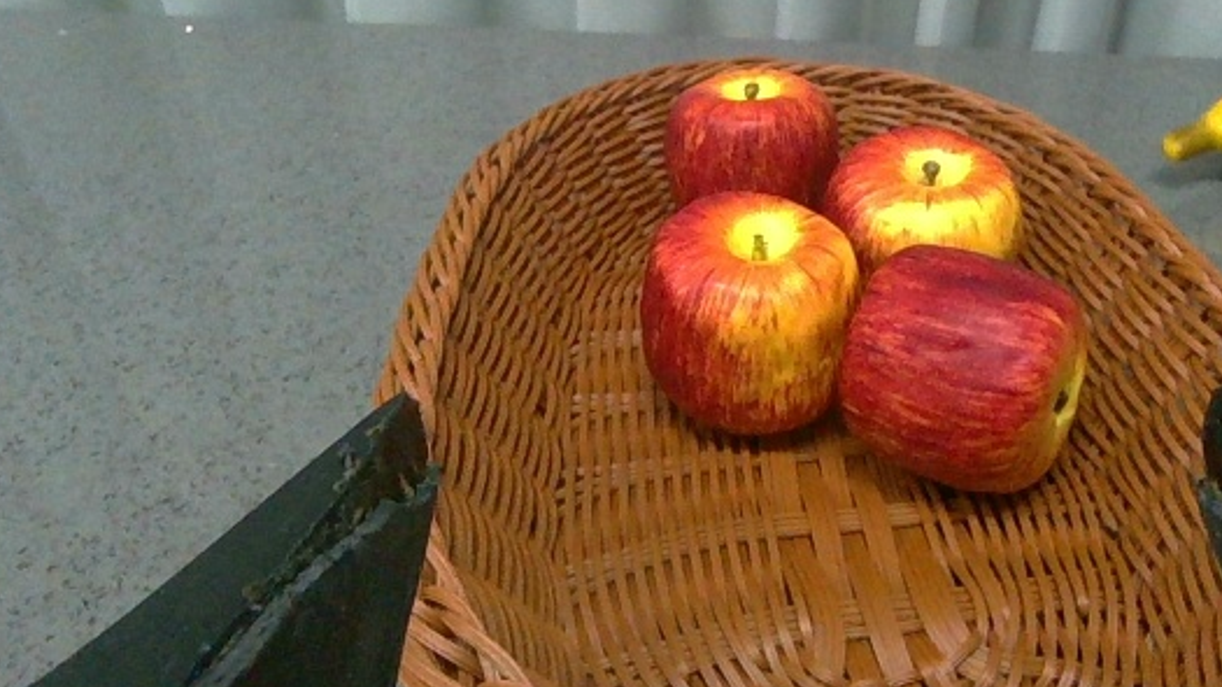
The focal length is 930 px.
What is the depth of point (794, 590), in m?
0.24
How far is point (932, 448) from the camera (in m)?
0.25
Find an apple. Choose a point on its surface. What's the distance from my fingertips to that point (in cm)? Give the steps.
Where the fingertips would meet: pixel (796, 405), depth ≈ 10.2 cm
Apple: pixel (964, 348), depth ≈ 24.2 cm
Forward = object depth − fingertip depth = 24.2 − 10.2 = 14.0 cm
Right of the fingertips ≈ 5.6 cm
Down from the fingertips ≈ 1.5 cm
Total distance = √(forward² + right² + down²) = √(14.0² + 5.6² + 1.5²) = 15.2 cm
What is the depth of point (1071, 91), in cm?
58.6
